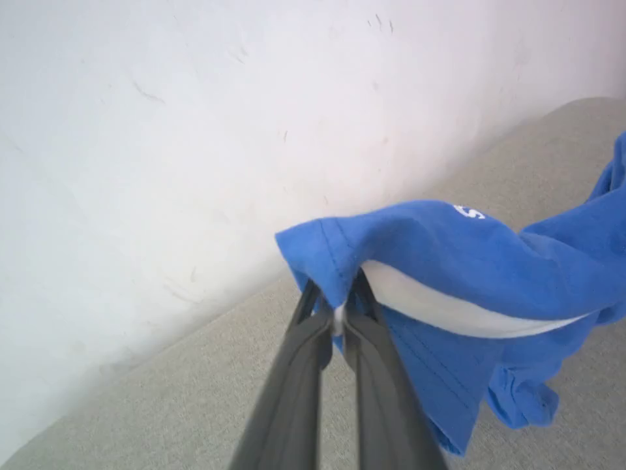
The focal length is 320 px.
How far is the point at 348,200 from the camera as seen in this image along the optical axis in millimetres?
520

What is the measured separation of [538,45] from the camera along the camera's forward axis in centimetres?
46.8

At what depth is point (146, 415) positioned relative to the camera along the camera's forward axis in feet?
1.108

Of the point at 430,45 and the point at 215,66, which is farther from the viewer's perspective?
the point at 430,45

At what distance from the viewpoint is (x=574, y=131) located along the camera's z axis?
436mm

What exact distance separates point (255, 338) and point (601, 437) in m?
0.315

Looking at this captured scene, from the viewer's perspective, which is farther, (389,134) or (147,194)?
(389,134)

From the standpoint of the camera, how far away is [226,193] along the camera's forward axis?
0.420m

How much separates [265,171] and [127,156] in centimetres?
15.0

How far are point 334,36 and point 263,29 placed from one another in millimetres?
80

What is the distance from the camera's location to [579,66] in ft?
1.768

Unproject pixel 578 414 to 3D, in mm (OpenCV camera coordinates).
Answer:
(203, 139, 222)

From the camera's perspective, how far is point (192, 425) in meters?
0.313

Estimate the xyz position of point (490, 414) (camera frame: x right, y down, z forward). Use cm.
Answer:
(13.8, 14.1, 23.9)

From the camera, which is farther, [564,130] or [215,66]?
[564,130]

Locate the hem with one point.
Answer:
(330, 262)

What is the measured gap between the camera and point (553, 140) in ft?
1.428

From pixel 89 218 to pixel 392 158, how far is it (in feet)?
1.325
